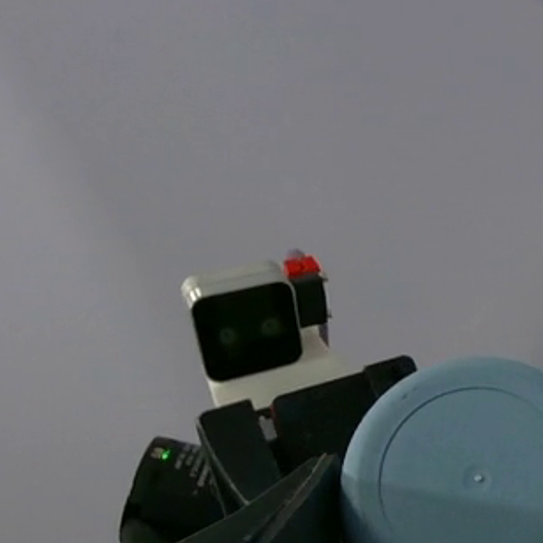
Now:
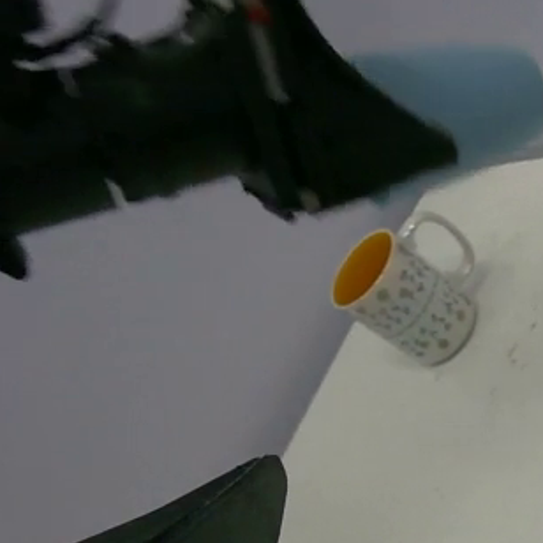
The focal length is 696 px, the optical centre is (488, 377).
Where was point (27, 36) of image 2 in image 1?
moved
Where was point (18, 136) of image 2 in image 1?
moved
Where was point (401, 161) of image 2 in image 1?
moved
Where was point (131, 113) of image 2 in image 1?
moved
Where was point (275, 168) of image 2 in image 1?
moved
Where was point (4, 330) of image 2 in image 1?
hidden
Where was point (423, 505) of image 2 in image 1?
out of view
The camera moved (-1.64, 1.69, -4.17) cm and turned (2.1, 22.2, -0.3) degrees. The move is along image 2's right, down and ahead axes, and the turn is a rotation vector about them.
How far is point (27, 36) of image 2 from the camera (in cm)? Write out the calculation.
Same point in image 1: it moved, so can't triangulate
Depth ~ 23.3 cm
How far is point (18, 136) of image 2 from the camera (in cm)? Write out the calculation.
Same point in image 1: it moved, so can't triangulate
Depth ~ 23.9 cm
